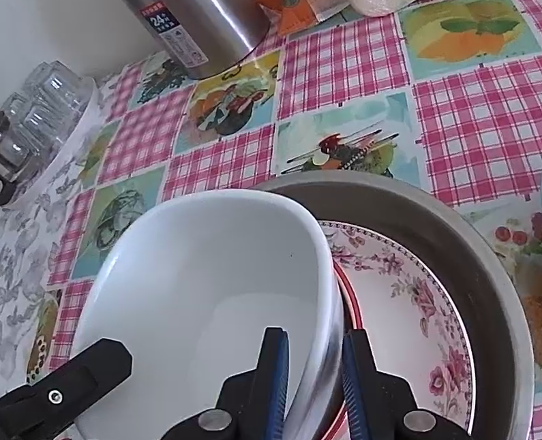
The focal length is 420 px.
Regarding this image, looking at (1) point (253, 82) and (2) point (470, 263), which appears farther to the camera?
(1) point (253, 82)

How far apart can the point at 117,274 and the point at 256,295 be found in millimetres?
62

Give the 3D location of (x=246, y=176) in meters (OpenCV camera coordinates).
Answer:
(-0.021, -0.036, 0.350)

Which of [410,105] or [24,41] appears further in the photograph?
[24,41]

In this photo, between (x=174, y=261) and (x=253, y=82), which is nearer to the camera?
(x=174, y=261)

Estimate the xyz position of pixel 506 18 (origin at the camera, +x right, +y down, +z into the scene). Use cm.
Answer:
(20.3, -18.1, 29.5)

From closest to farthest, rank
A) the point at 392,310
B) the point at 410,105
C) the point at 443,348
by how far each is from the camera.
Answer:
the point at 443,348 < the point at 392,310 < the point at 410,105

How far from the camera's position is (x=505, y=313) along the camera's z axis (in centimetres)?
14.7

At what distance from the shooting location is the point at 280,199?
0.480ft

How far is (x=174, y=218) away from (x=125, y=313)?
0.047 metres

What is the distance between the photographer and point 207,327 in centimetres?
18.7

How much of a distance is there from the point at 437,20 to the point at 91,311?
14.20 inches

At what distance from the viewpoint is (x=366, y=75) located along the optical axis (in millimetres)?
341

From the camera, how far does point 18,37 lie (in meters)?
0.611

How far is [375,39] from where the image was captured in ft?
1.170

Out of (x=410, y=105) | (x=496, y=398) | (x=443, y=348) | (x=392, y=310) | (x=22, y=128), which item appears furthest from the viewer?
(x=22, y=128)

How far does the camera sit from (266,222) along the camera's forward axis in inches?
6.22

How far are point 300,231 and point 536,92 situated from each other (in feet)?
0.757

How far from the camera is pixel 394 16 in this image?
368 millimetres

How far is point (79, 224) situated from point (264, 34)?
12.20 inches

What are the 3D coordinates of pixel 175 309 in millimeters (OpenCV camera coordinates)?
(-44, 41, 185)

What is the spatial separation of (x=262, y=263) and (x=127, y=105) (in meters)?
0.462

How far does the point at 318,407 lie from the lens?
0.369 ft
